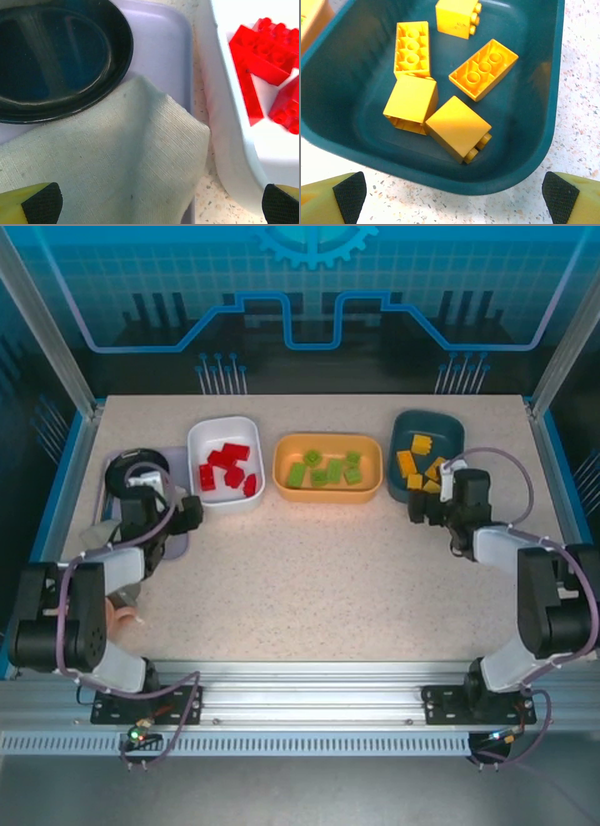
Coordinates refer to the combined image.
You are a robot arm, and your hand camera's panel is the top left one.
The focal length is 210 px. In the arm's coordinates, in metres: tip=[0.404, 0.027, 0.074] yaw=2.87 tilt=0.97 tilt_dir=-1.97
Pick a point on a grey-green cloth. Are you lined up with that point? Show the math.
Grey-green cloth: at (104, 167)
Spot straight below the gripper: (155, 200)
Gap right in the image ≈ -0.028 m
Gap up in the image ≈ 0.020 m
Image right, in the arm's axes = (cos(yaw), sin(yaw)) = (cos(2.87), sin(2.87)) = (-0.963, 0.268)
Image up, in the arm's axes = (-sin(yaw), cos(yaw)) = (-0.268, -0.963)
Move = gap right * image right + gap up * image up = -0.028 * (-0.963, 0.268) + 0.020 * (-0.268, -0.963) = (0.022, -0.027) m
New position = tip + move = (0.404, 0.027) + (0.022, -0.027) = (0.426, 0.000) m
Length of the move = sqrt(0.022^2 + (-0.027)^2) = 0.035 m
Lined up (within 0.02 m)? 0.035 >= 0.02, so no
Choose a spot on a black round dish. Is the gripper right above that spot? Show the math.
Black round dish: at (45, 53)
Spot straight below the gripper: (155, 200)
Gap right in the image ≈ -0.090 m
Gap up in the image ≈ 0.114 m
Image right, in the arm's axes = (cos(yaw), sin(yaw)) = (cos(2.87), sin(2.87)) = (-0.963, 0.268)
Image up, in the arm's axes = (-sin(yaw), cos(yaw)) = (-0.268, -0.963)
Move = gap right * image right + gap up * image up = -0.090 * (-0.963, 0.268) + 0.114 * (-0.268, -0.963) = (0.056, -0.134) m
New position = tip + move = (0.404, 0.027) + (0.056, -0.134) = (0.460, -0.107) m
Length of the move = sqrt(0.056^2 + (-0.134)^2) = 0.145 m
Lined up (within 0.02 m)? 0.145 >= 0.02, so no
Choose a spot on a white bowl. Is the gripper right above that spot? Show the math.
White bowl: at (229, 145)
Spot straight below the gripper: (155, 200)
Gap right in the image ≈ 0.045 m
Gap up in the image ≈ 0.032 m
Image right, in the arm's axes = (cos(yaw), sin(yaw)) = (cos(2.87), sin(2.87)) = (-0.963, 0.268)
Image up, in the arm's axes = (-sin(yaw), cos(yaw)) = (-0.268, -0.963)
Move = gap right * image right + gap up * image up = 0.045 * (-0.963, 0.268) + 0.032 * (-0.268, -0.963) = (-0.052, -0.019) m
New position = tip + move = (0.404, 0.027) + (-0.052, -0.019) = (0.352, 0.008) m
Length of the move = sqrt((-0.052)^2 + (-0.019)^2) = 0.055 m
Lined up (within 0.02 m)? 0.055 >= 0.02, so no
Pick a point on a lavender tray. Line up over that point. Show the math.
Lavender tray: at (164, 43)
Spot straight below the gripper: (155, 200)
Gap right in the image ≈ 0.012 m
Gap up in the image ≈ 0.154 m
Image right, in the arm's axes = (cos(yaw), sin(yaw)) = (cos(2.87), sin(2.87)) = (-0.963, 0.268)
Image up, in the arm's axes = (-sin(yaw), cos(yaw)) = (-0.268, -0.963)
Move = gap right * image right + gap up * image up = 0.012 * (-0.963, 0.268) + 0.154 * (-0.268, -0.963) = (-0.053, -0.145) m
New position = tip + move = (0.404, 0.027) + (-0.053, -0.145) = (0.351, -0.118) m
Length of the move = sqrt((-0.053)^2 + (-0.145)^2) = 0.154 m
Lined up already (within 0.02 m)? 0.154 >= 0.02, so no
